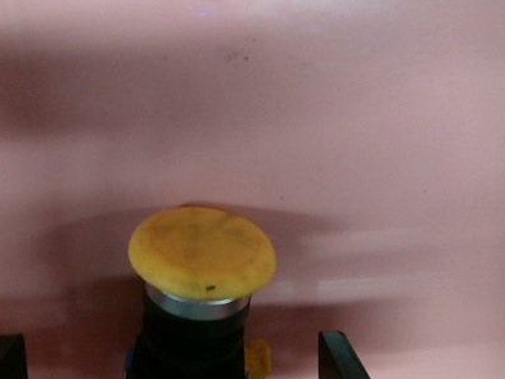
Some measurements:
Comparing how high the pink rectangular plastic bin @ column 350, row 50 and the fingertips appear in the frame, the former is higher.
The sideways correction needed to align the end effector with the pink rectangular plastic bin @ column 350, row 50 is 5.1 cm to the right.
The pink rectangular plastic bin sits 13.9 cm from the camera.
